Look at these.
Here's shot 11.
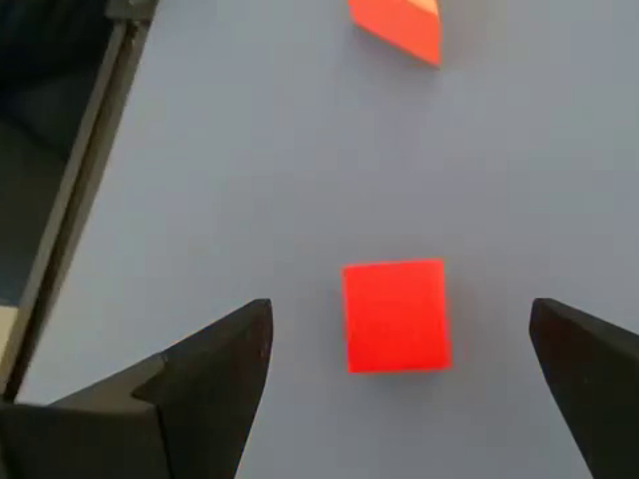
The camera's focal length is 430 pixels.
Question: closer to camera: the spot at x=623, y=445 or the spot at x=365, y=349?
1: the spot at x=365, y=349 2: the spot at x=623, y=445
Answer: 2: the spot at x=623, y=445

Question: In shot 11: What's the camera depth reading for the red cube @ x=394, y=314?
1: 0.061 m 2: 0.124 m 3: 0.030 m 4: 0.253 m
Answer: 2: 0.124 m

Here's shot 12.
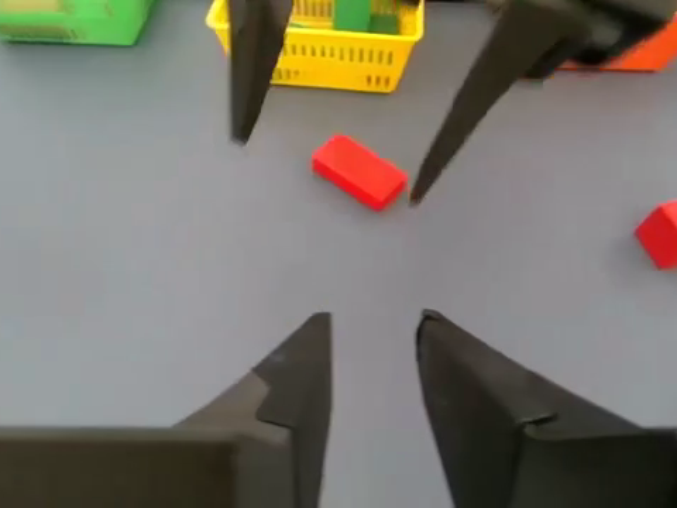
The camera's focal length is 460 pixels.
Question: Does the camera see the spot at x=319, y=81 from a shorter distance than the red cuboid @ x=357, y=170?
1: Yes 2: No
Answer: 2: No

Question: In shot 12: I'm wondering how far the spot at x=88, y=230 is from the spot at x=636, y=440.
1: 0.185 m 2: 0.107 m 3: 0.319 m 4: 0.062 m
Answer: 3: 0.319 m

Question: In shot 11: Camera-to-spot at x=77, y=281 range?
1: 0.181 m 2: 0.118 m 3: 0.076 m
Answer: 1: 0.181 m

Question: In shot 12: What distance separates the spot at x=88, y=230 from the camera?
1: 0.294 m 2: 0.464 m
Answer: 1: 0.294 m

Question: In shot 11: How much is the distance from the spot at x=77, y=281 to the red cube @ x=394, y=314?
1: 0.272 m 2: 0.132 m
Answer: 2: 0.132 m

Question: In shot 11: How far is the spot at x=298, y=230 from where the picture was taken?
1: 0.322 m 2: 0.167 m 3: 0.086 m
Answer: 2: 0.167 m

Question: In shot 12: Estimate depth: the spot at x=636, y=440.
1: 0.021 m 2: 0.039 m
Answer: 2: 0.039 m

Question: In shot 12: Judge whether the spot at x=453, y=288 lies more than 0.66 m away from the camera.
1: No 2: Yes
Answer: 1: No

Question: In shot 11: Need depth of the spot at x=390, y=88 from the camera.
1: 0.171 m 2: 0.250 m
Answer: 1: 0.171 m

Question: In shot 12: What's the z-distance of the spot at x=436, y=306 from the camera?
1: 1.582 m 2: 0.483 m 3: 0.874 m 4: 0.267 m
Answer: 4: 0.267 m

